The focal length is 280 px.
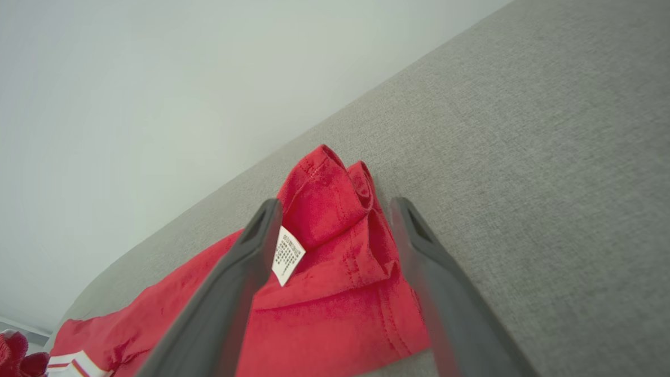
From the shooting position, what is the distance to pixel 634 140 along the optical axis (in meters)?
0.13

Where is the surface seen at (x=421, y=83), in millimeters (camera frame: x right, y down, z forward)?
(85, -102, 269)

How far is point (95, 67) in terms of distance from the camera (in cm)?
40.8

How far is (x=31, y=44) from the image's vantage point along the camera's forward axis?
14.54 inches

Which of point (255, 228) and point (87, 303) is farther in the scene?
point (87, 303)

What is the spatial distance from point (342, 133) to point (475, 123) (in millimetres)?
128

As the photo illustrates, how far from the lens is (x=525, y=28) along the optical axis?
237mm

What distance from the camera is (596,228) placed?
0.383ft

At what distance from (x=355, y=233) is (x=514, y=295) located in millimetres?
76

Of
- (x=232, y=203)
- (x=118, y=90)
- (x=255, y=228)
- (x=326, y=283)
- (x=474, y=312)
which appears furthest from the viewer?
(x=118, y=90)

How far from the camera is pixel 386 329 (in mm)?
130

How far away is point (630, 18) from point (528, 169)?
148mm

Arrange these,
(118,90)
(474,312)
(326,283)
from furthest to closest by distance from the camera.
(118,90) → (326,283) → (474,312)

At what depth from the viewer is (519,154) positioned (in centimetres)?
15.8

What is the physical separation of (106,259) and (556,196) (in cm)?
88.5

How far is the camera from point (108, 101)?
1.460ft

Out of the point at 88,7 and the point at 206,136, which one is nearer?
the point at 88,7

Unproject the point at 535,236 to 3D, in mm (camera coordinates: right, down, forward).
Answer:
(91, 22, 127)

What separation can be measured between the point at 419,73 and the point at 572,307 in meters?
0.24

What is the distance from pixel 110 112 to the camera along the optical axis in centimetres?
45.6

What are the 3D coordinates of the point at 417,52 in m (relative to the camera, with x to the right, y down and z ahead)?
(0.127, -0.209, 0.424)

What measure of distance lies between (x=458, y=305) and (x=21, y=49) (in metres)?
0.63

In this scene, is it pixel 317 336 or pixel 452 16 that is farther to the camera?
pixel 452 16
